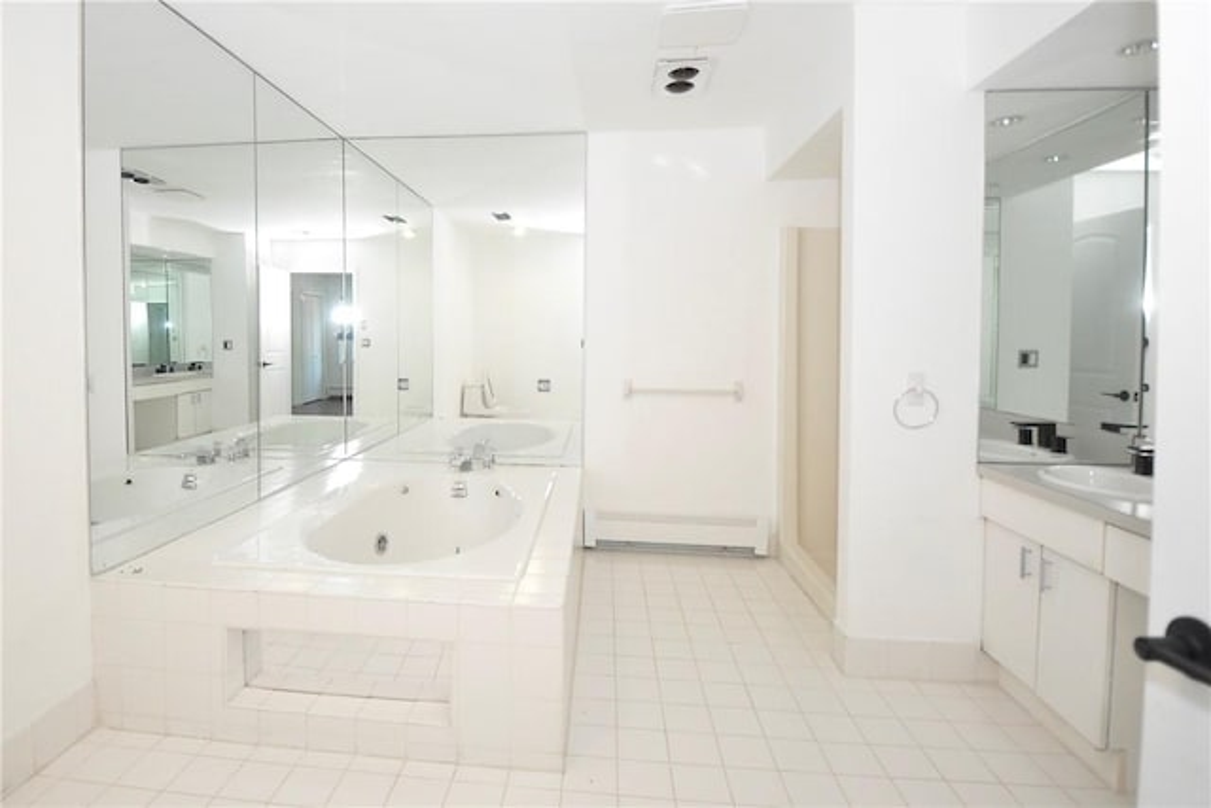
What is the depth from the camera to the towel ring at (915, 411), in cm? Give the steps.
Edge pixels: (892, 407), (939, 407)
True span parallel to the image plane ≈ 16.9 cm
Apparent span = 939 − 892 = 47 px
Focal length ≈ 560 px
Distance from the camera = focal length × true span ÷ apparent span = 560 × 16.9 ÷ 47 = 201.4 cm
